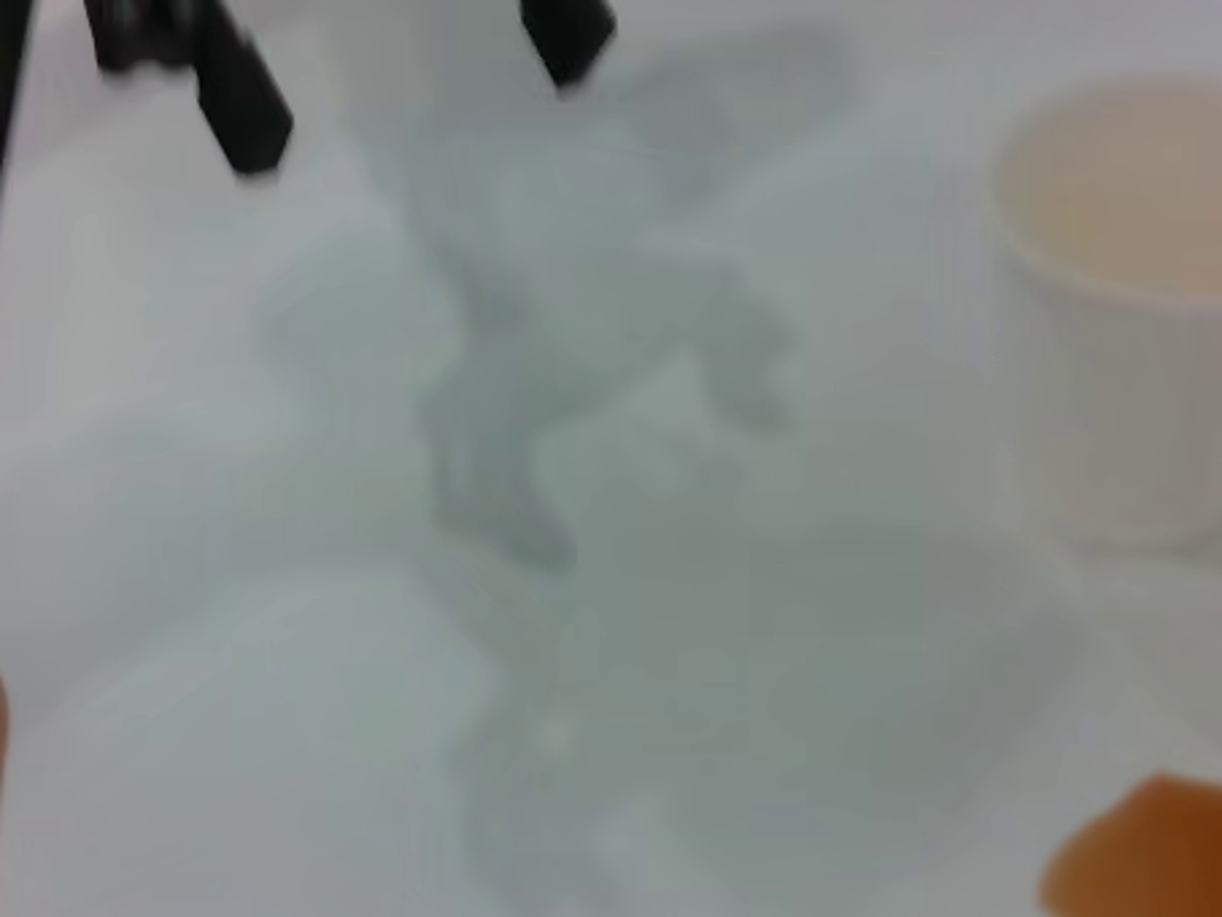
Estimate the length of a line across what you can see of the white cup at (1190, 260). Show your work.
Physical span ≈ 9.9 cm
Endpoints: (1179, 77), (1207, 527)
Span in pixels = √((1207 - 1179)² + (527 - 77)²) = 451 px
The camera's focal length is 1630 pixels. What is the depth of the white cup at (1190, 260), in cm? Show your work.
Distance from the camera = focal length · physical span / span in pixels = 1630 · 9.9 / 451 = 35.8 cm
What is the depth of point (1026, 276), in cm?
32.6
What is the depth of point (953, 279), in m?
0.443
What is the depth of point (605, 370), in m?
0.436
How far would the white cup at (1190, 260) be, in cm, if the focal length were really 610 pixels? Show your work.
Distance from the camera = focal length · physical span / span in pixels = 610 · 9.9 / 451 = 13.4 cm
